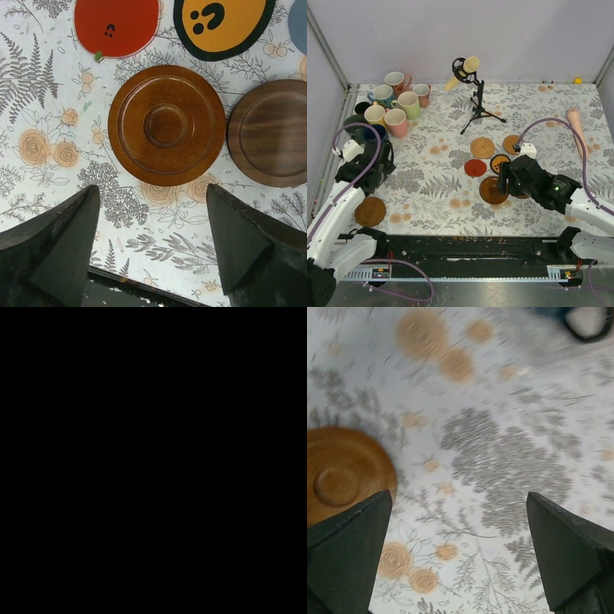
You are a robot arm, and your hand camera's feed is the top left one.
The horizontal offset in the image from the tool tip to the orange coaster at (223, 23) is 5.9 cm to the right.
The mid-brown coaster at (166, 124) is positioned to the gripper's right.
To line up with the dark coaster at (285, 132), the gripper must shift right.
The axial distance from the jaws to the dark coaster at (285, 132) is 8.0 cm.
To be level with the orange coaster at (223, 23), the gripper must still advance 15.6 cm.
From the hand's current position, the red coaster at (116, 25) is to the left.
